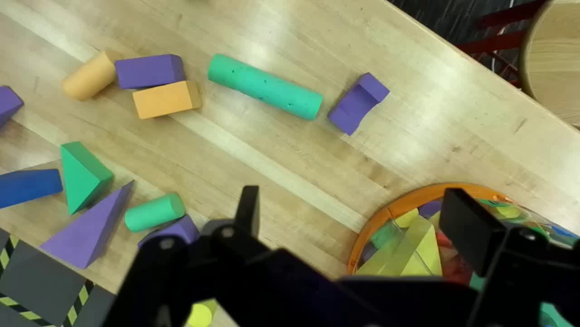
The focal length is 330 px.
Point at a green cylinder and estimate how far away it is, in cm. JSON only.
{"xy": [230, 73], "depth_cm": 44.2}
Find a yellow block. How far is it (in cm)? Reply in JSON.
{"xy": [172, 98], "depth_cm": 44.8}
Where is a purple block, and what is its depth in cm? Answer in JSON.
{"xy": [146, 71], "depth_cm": 44.3}
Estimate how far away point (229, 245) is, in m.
0.106
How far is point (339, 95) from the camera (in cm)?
46.9
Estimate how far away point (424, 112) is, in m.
0.468
